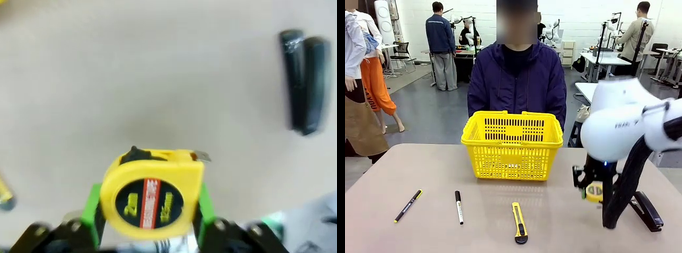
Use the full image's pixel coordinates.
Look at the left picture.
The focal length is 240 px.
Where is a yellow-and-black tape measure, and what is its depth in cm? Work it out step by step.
Pixel: (151, 193)
Opposite edges: (100, 190), (198, 196)
Span in pixels = √((198 − 100)² + (196 − 190)²) = 98 px
True span ≈ 5.0 cm
Depth = focal length × true span ÷ span in pixels = 240 × 5.0 ÷ 98 = 12.2 cm
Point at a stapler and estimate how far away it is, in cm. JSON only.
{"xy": [305, 81], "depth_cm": 20.2}
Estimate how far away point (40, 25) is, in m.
0.21
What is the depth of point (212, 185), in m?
0.28
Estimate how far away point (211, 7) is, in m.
0.21
